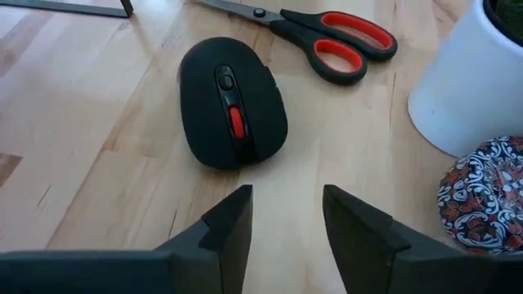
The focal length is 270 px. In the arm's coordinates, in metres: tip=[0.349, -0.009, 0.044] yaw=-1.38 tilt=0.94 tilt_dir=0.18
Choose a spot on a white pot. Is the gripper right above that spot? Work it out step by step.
White pot: at (466, 100)
Going straight down, the gripper lands at: (280, 228)
Error right in the image ~ 0.098 m
Error up in the image ~ 0.054 m
Image right, in the arm's axes = (cos(yaw), sin(yaw)) = (cos(-1.38), sin(-1.38)) = (0.190, -0.982)
Image up, in the arm's axes = (-sin(yaw), cos(yaw)) = (0.982, 0.190)
Move = error right * image right + error up * image up = 0.098 * (0.190, -0.982) + 0.054 * (0.982, 0.190) = (0.072, -0.086) m
Goal = tip + move = (0.349, -0.009) + (0.072, -0.086) = (0.421, -0.095) m
Length of the move = sqrt(0.072**2 + (-0.086)**2) = 0.112 m
Lined up (within 0.02 m)? 0.112 >= 0.02, so no
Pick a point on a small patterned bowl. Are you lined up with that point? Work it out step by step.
Small patterned bowl: at (480, 193)
Going straight down, the gripper lands at: (280, 228)
Error right in the image ~ 0.085 m
Error up in the image ~ 0.003 m
Image right, in the arm's axes = (cos(yaw), sin(yaw)) = (cos(-1.38), sin(-1.38)) = (0.190, -0.982)
Image up, in the arm's axes = (-sin(yaw), cos(yaw)) = (0.982, 0.190)
Move = error right * image right + error up * image up = 0.085 * (0.190, -0.982) + 0.003 * (0.982, 0.190) = (0.019, -0.083) m
Goal = tip + move = (0.349, -0.009) + (0.019, -0.083) = (0.368, -0.092) m
Length of the move = sqrt(0.019**2 + (-0.083)**2) = 0.085 m
Lined up (within 0.02 m)? 0.085 >= 0.02, so no
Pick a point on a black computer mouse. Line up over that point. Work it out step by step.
Black computer mouse: at (231, 103)
Going straight down, the gripper lands at: (280, 228)
Error right in the image ~ -0.028 m
Error up in the image ~ 0.058 m
Image right, in the arm's axes = (cos(yaw), sin(yaw)) = (cos(-1.38), sin(-1.38)) = (0.190, -0.982)
Image up, in the arm's axes = (-sin(yaw), cos(yaw)) = (0.982, 0.190)
Move = error right * image right + error up * image up = -0.028 * (0.190, -0.982) + 0.058 * (0.982, 0.190) = (0.052, 0.039) m
Goal = tip + move = (0.349, -0.009) + (0.052, 0.039) = (0.401, 0.030) m
Length of the move = sqrt(0.052**2 + 0.039**2) = 0.065 m
Already lined up (within 0.02 m)? 0.065 >= 0.02, so no
